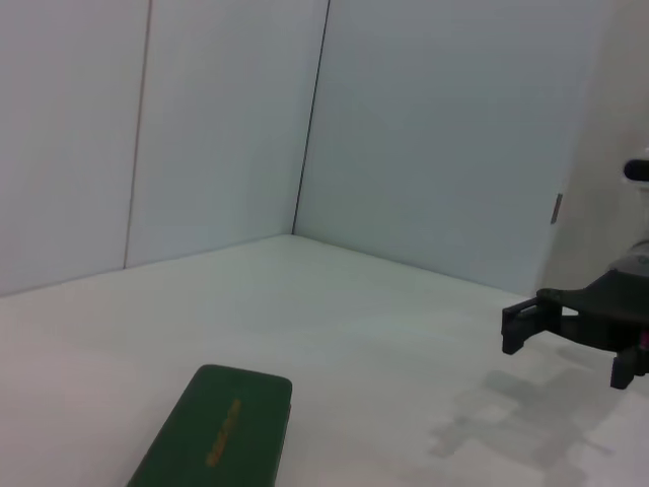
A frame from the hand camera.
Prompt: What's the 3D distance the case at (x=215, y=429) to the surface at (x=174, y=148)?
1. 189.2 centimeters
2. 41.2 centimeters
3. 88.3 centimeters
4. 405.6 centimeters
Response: 2.

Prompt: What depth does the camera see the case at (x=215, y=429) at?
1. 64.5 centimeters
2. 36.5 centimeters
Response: 2.

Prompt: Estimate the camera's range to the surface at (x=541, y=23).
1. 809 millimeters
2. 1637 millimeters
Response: 1.

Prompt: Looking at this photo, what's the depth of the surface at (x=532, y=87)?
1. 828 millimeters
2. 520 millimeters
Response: 1.

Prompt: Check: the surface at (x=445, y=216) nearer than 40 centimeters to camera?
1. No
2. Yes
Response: 1.

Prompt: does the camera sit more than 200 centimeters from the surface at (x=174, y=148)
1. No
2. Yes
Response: 1.

